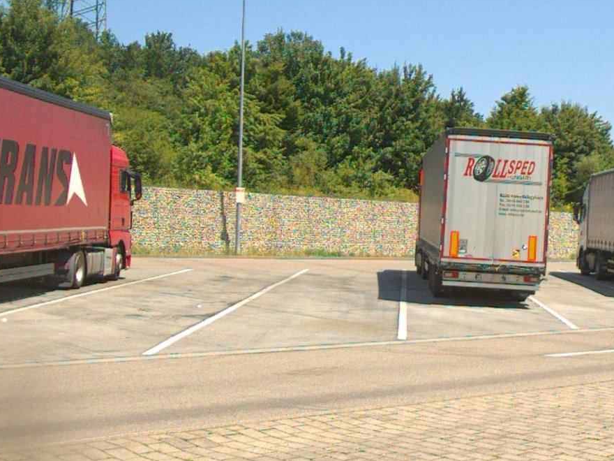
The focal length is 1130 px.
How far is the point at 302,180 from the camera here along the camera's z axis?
54929 millimetres

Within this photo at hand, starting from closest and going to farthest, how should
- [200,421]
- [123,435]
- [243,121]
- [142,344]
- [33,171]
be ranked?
[123,435] → [200,421] → [142,344] → [33,171] → [243,121]

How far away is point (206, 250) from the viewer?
48.0 metres

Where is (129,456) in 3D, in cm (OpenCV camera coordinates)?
(-113, 138, 736)

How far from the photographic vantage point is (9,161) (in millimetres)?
21636

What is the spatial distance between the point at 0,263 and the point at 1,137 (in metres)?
2.26

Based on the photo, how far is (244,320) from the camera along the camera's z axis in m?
20.9

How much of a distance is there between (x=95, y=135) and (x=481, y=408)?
63.0 ft

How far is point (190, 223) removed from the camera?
4780 cm

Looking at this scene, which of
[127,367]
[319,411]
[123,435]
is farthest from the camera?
[127,367]

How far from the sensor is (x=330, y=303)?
2555 centimetres

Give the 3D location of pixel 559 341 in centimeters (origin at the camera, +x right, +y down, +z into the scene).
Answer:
(422, 178, 1854)

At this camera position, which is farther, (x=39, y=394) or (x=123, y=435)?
(x=39, y=394)

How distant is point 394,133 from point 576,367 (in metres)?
46.1

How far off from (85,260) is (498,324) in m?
10.3

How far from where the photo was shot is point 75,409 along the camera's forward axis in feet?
33.8

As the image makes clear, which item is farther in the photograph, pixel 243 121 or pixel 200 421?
pixel 243 121

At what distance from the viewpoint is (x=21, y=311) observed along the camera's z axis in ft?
69.3

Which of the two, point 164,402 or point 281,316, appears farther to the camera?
point 281,316

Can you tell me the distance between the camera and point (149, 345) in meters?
16.8

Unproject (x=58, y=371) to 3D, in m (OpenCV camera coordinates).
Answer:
(-2.90, 1.58, 13.57)

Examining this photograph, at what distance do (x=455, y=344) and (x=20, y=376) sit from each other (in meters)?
7.18

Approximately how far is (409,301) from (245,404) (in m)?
16.9
